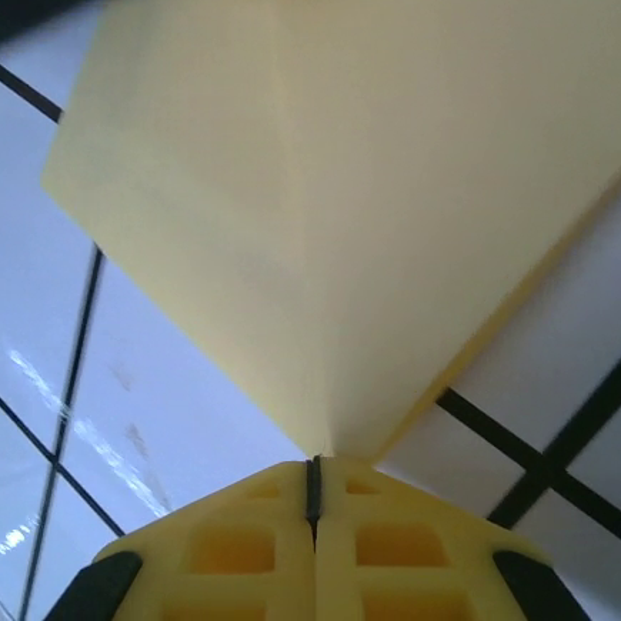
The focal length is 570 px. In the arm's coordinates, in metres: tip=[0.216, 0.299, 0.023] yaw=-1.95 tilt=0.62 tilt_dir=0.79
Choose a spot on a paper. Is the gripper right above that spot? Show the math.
Paper: pixel (417, 150)
Where the gripper would land: (355, 455)
Offset right in the picture ~ 0.012 m
Offset up in the picture ~ 0.054 m
Picture right, in the arm's axes = (cos(yaw), sin(yaw)) = (cos(-1.95), sin(-1.95)) = (-0.370, -0.929)
Picture up, in the arm's axes = (-sin(yaw), cos(yaw)) = (0.929, -0.370)
Move = offset right * picture right + offset up * picture up = 0.012 * (-0.370, -0.929) + 0.054 * (0.929, -0.370) = (0.046, -0.031) m
Goal = tip + move = (0.216, 0.299) + (0.046, -0.031) = (0.262, 0.268) m
Distance to move = sqrt(0.046**2 + (-0.031)**2) = 0.055 m
Lined up (within 0.02 m)? 0.055 >= 0.02, so no
